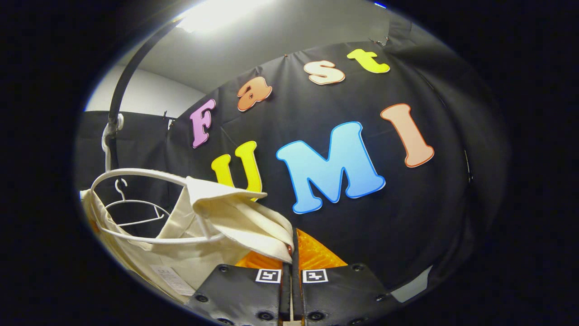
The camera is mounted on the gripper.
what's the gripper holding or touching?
some cream fabric
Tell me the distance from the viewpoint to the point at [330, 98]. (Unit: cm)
Approximately 53.6 cm.
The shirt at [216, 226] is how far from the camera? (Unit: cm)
Approximately 9.6 cm.
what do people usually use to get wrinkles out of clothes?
an iron or a steamer
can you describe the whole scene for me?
it's a round fisheye view of a space with a black curtain or cloth backdrop, decorated with big colorful letters spelling "fast umi". a black gripper with orange fingers and square black-and-white markers is at the bottom, with cream-colored cloth and a white hanger on the left. a bright light shines from the ceiling.
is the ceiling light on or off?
on
